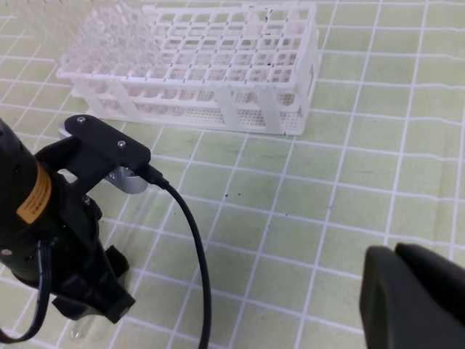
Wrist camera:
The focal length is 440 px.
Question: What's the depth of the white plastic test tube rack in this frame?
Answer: around 39.3 cm

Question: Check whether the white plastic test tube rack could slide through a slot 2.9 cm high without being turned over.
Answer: no

